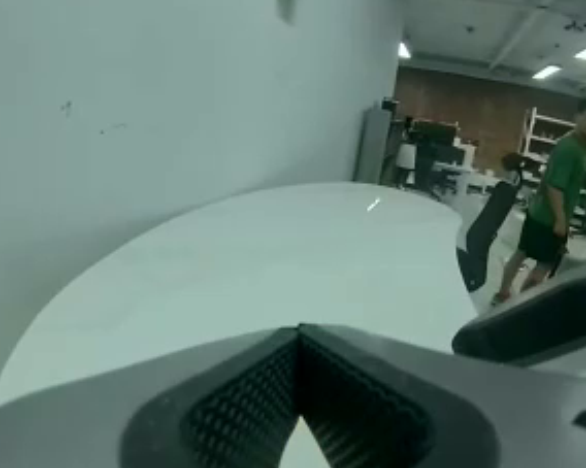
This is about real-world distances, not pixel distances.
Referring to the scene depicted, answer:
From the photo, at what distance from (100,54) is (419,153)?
3.73m

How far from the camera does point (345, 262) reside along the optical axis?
1.810 feet

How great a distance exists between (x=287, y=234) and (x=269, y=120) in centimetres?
35.0

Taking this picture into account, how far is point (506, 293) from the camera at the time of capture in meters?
2.40

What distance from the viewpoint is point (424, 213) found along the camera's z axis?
34.73 inches

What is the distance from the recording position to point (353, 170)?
173.0 centimetres

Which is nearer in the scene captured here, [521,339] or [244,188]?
[521,339]

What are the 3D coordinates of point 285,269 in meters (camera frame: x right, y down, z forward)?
(-0.012, 0.057, 0.508)

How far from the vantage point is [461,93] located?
400.7 centimetres

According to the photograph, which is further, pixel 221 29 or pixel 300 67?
pixel 300 67

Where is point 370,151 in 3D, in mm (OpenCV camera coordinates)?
(435, -453, 1670)

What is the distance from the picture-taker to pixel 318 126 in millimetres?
1108

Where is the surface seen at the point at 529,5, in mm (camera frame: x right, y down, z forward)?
(2429, -2194, 2157)

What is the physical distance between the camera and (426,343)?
0.38 m

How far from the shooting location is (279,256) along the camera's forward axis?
542 mm

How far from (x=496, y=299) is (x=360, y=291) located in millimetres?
2471

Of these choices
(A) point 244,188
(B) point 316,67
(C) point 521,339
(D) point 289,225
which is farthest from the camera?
(B) point 316,67

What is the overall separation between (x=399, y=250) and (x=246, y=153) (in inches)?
16.77

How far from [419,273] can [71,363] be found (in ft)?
1.73

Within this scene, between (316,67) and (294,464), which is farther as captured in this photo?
(316,67)

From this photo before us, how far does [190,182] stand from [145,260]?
21.1 cm

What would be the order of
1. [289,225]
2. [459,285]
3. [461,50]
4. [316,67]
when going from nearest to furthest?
[459,285] < [289,225] < [316,67] < [461,50]

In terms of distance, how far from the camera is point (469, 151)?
3808mm
